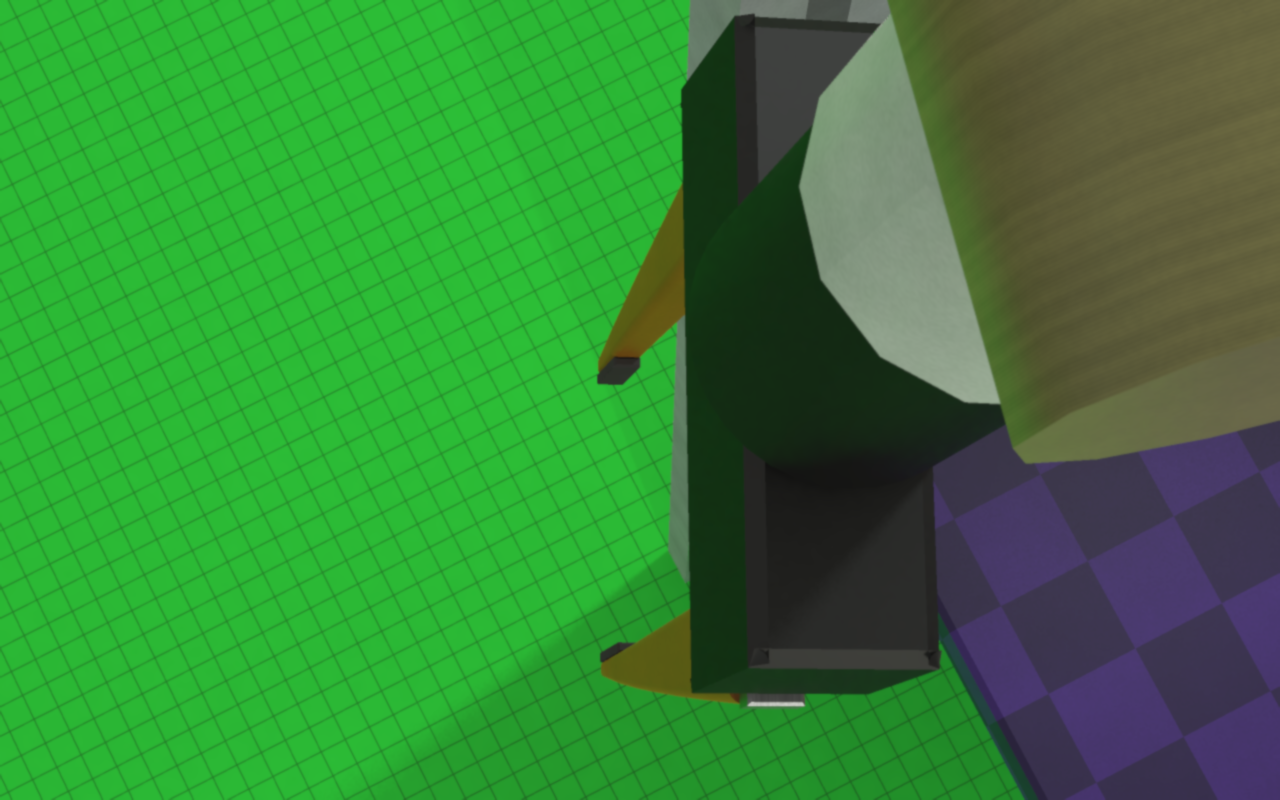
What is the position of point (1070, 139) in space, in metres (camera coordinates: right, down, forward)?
(0.037, -0.023, 0.251)

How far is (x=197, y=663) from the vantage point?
1.55 meters

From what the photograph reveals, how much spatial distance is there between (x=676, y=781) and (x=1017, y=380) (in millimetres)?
1289

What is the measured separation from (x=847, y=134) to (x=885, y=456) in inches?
2.91

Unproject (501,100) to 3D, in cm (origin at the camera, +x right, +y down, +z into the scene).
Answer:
(-7.7, -16.6, 160.1)

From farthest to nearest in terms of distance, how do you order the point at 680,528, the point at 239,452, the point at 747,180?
1. the point at 239,452
2. the point at 680,528
3. the point at 747,180

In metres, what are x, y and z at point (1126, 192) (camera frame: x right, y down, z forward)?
(0.042, -0.018, 0.247)

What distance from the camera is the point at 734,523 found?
41.2cm

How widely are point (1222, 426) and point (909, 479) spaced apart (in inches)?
4.69

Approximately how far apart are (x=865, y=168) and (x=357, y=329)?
4.193ft

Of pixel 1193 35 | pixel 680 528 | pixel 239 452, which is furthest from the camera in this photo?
pixel 239 452

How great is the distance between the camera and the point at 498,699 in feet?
5.06

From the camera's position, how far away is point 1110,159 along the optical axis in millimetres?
248

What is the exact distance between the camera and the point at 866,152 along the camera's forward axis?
312mm

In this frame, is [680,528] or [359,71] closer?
[680,528]

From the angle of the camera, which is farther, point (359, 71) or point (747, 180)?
point (359, 71)

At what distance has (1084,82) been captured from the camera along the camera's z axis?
24.9 centimetres

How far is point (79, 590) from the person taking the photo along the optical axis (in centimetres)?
155.5

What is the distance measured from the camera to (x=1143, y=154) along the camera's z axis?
0.805ft

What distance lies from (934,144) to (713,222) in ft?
0.53

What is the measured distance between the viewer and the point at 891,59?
30.5 centimetres

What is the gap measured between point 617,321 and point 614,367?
12 mm

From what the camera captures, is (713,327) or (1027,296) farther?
(713,327)
